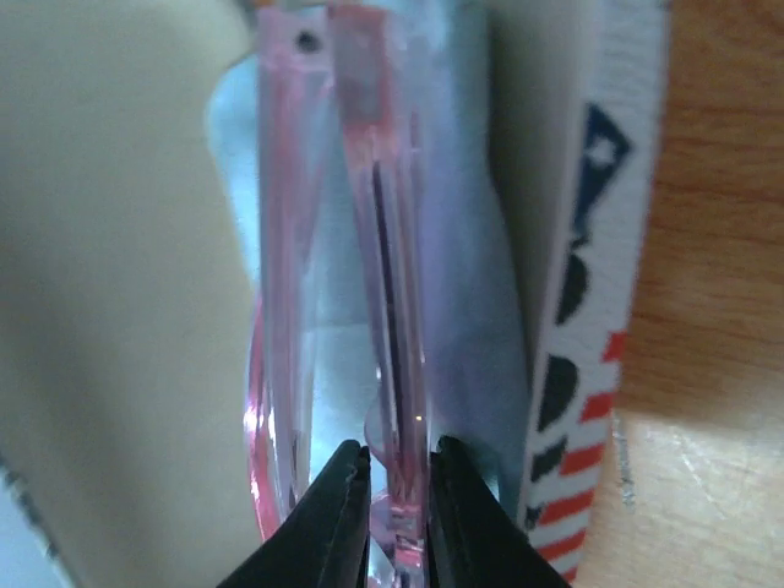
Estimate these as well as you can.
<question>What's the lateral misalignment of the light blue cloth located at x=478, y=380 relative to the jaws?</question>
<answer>right 0.6 in</answer>
